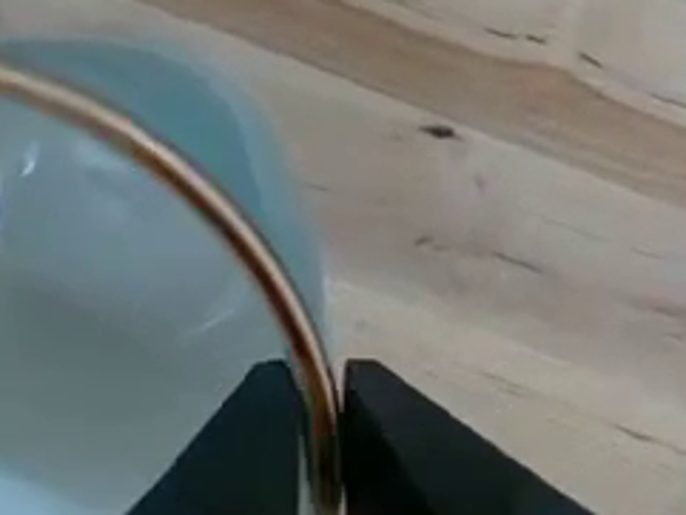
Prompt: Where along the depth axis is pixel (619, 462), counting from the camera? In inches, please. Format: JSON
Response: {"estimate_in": 9.4}

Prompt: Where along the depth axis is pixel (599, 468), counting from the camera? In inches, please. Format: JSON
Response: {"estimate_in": 9.4}

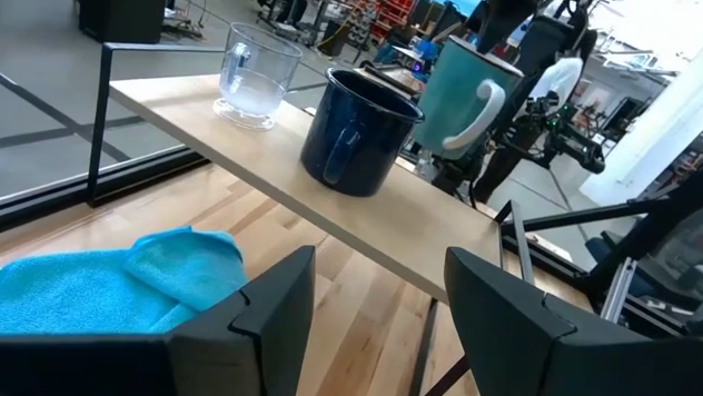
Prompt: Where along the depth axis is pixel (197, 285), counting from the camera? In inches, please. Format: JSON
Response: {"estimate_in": 13.2}

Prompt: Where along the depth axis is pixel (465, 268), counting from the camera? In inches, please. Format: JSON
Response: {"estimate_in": 3.5}

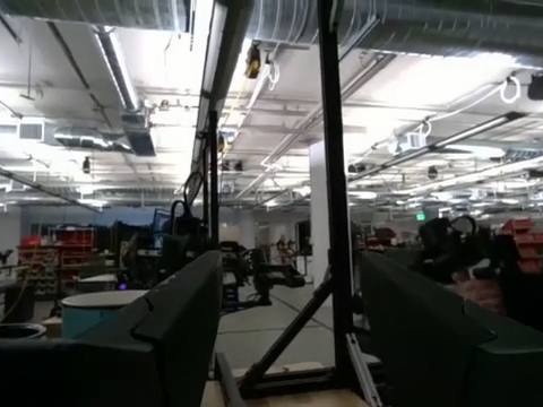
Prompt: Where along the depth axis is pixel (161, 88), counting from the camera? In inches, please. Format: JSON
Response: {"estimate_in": 167.0}

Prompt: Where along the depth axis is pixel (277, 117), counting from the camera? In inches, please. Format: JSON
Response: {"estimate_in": 199.0}

